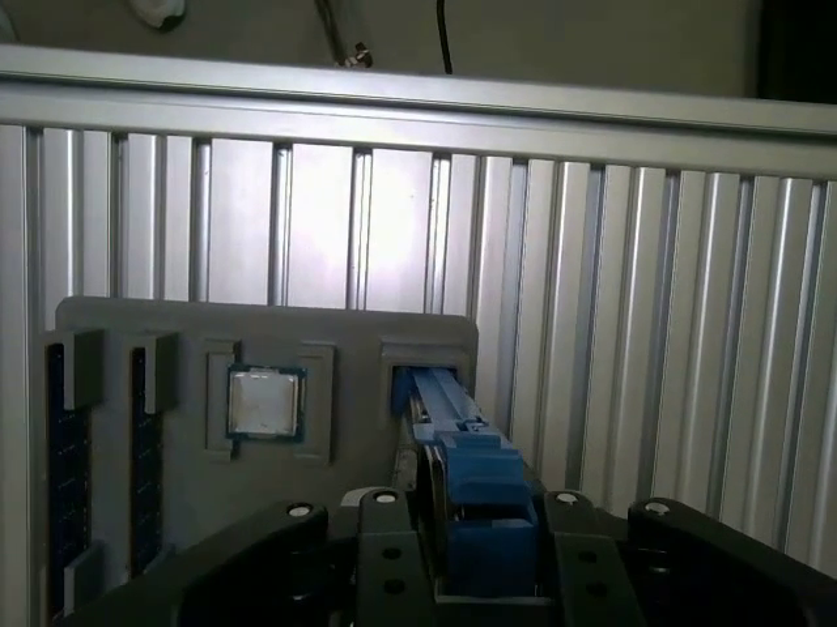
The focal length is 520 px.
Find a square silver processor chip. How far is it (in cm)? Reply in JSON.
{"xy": [263, 392], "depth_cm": 24.2}
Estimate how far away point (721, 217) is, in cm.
26.5
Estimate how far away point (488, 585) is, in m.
0.11
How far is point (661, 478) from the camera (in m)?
0.28
